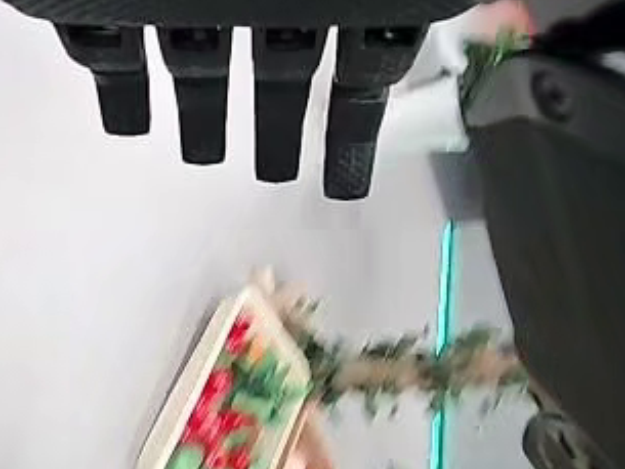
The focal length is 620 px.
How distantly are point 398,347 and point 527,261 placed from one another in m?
1.237

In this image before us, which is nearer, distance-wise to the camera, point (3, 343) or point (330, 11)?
point (330, 11)

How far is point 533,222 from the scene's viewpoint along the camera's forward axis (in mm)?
80

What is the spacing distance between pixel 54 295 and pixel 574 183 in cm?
84.8

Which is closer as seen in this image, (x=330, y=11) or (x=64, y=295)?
(x=330, y=11)

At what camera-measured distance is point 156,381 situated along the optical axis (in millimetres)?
998

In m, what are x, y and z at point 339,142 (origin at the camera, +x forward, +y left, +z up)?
(0.144, -0.006, 0.021)

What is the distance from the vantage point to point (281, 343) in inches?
46.28

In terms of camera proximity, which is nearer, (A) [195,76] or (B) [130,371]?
(A) [195,76]

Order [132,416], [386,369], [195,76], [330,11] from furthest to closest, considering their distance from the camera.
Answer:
[386,369] → [132,416] → [195,76] → [330,11]

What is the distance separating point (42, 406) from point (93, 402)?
95 millimetres

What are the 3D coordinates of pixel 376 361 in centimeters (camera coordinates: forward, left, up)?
(127.1, -12.2, -25.2)

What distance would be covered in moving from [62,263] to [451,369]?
0.773m

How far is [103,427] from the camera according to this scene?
2.864ft

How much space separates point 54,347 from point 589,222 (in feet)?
2.768

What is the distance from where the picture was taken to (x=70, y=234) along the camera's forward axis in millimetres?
866

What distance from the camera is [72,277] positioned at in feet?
2.818

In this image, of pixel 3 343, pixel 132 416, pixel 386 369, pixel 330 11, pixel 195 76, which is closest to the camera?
pixel 330 11

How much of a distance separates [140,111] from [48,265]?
0.753 metres

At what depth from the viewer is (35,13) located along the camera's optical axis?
0.253 feet

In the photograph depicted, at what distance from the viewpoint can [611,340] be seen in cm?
8.0

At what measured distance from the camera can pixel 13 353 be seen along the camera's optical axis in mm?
749

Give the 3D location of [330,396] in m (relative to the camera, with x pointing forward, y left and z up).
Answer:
(1.259, -0.033, -0.321)
